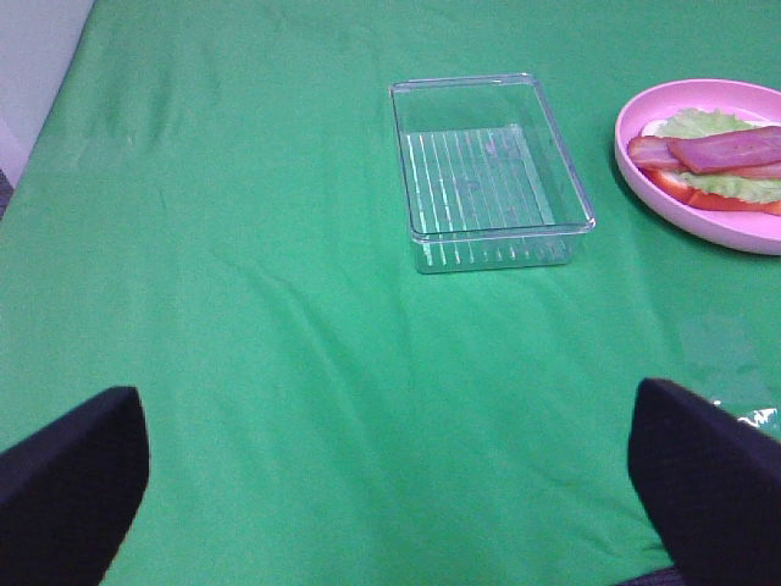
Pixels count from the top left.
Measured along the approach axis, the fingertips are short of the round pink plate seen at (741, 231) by 323 mm.
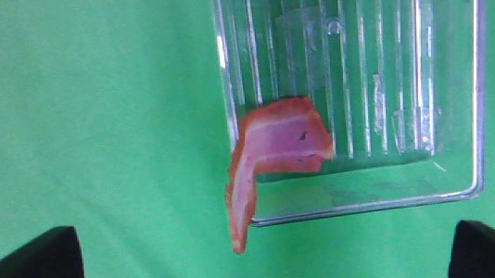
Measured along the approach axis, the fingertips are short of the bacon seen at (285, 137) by 163 mm.
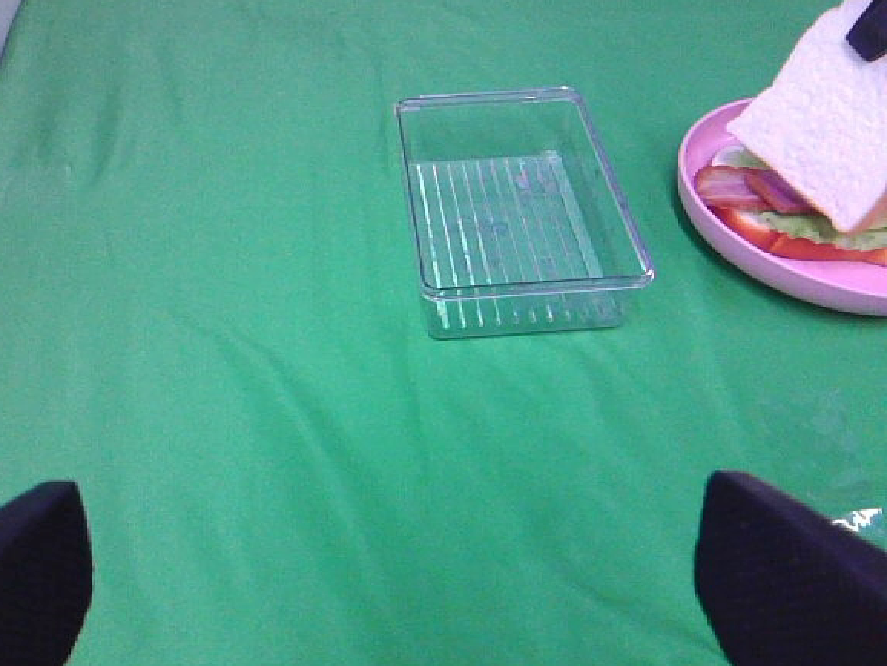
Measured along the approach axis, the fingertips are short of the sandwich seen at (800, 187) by 366 mm.
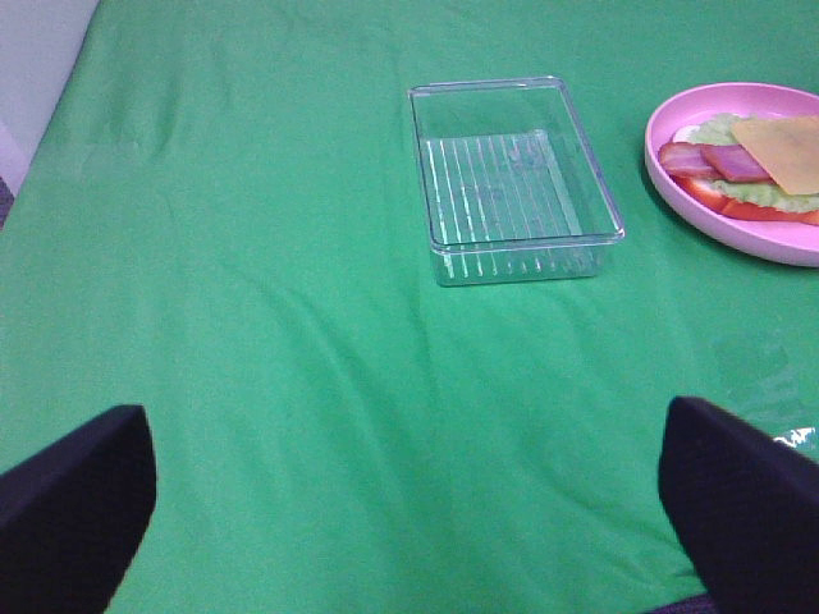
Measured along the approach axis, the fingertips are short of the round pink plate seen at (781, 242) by 322 mm.
